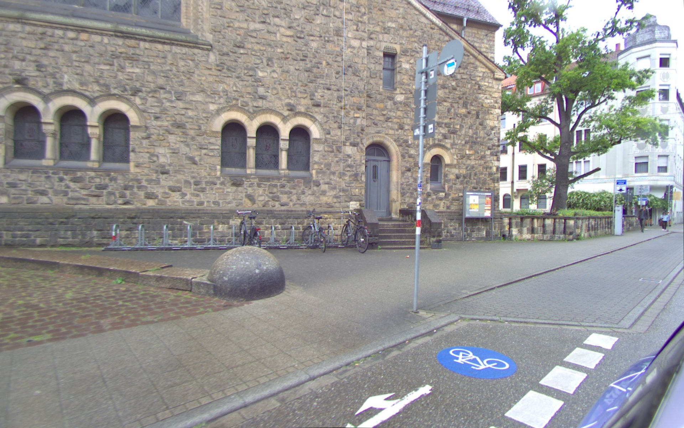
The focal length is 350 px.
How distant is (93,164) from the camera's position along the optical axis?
9.78 metres

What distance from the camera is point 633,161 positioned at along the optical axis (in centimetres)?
3817

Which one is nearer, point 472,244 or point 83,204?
point 83,204

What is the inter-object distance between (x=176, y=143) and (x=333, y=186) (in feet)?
16.1

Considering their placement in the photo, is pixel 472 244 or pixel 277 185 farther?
pixel 472 244

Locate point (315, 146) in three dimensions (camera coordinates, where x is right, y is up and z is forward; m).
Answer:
(-0.72, 1.99, 11.53)

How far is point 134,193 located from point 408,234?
839 centimetres

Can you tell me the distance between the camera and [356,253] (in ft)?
32.5

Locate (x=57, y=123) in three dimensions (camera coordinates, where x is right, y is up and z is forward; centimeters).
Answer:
(-771, 230, 975)

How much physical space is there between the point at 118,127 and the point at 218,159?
9.55 feet

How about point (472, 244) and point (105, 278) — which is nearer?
point (105, 278)

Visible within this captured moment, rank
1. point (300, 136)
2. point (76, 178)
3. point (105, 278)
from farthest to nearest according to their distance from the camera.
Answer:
1. point (300, 136)
2. point (76, 178)
3. point (105, 278)

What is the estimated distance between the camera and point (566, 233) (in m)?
16.0

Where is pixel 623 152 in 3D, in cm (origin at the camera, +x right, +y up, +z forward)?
(3180, 614, 3933)

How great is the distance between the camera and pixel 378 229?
1181 centimetres

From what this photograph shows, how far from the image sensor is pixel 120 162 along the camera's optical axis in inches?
404

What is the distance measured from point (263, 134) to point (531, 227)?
39.1ft

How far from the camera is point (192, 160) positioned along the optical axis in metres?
10.4

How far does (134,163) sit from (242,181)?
2981 mm

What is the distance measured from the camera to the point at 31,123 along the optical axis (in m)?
9.64

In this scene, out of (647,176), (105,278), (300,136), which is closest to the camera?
(105,278)

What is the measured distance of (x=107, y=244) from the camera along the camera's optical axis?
31.4ft

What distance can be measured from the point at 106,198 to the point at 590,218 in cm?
2089
